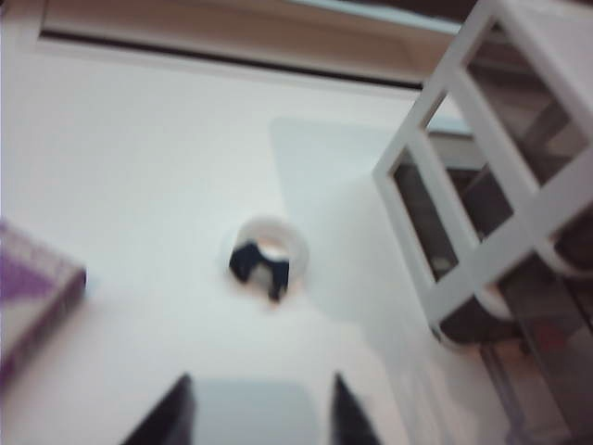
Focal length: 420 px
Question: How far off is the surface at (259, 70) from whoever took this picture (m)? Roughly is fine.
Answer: Somewhere near 0.40 m.

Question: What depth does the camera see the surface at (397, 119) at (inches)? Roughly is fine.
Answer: About 17 in.

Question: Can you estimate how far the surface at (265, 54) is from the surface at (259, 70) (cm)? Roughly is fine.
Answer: Just about 3 cm.

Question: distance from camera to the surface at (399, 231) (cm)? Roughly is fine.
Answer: About 31 cm.

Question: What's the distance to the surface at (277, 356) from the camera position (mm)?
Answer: Roughly 241 mm from the viewpoint.

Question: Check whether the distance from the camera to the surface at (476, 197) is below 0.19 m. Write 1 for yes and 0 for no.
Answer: 0

